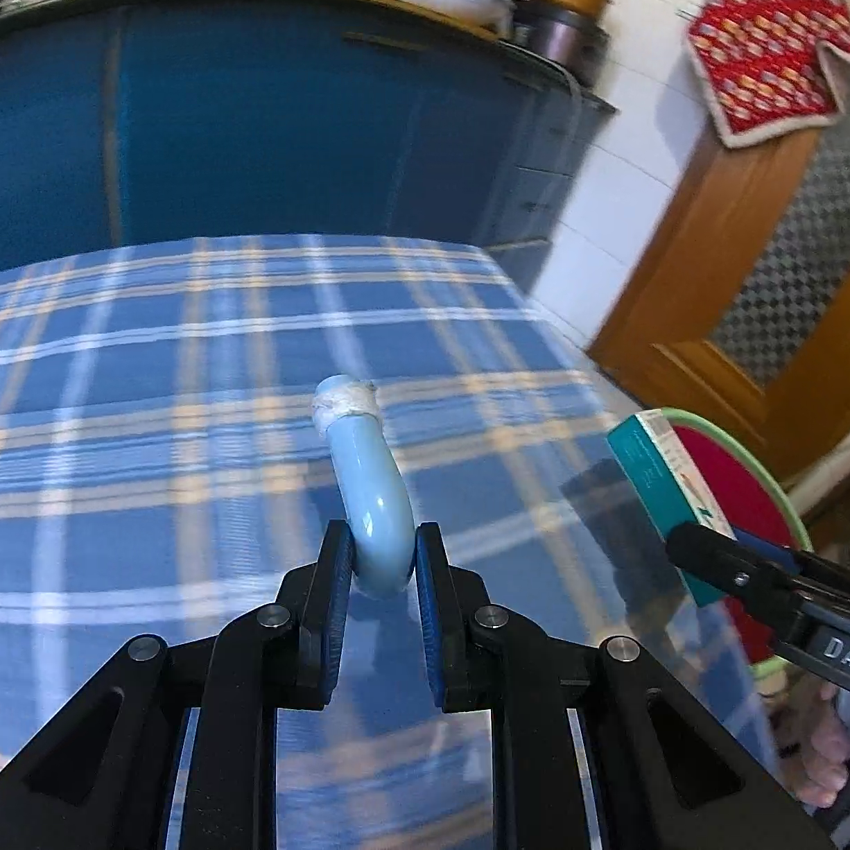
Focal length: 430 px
object width the curved pale-blue plastic tube near column 371, row 497 - 0.7 in
true distance the curved pale-blue plastic tube near column 371, row 497 to the blue plaid cloth near column 120, row 448 - 4.9 in
the curved pale-blue plastic tube near column 371, row 497 depth - 4.5 in
the blue plaid cloth near column 120, row 448 distance from lens - 6.5 in
